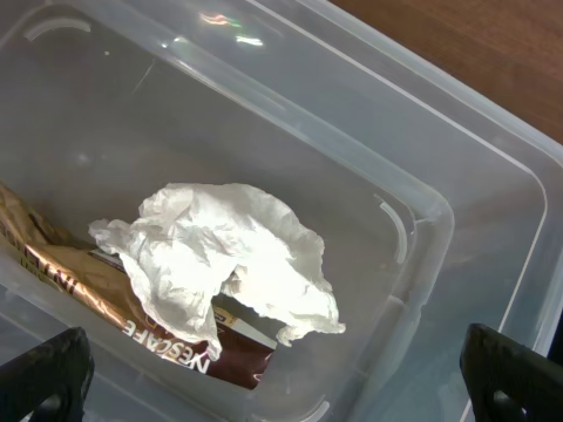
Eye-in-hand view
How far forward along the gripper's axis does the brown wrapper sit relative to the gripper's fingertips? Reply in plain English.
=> Estimated 9.4 cm.
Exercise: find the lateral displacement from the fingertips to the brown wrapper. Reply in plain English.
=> For the brown wrapper: 13.7 cm left.
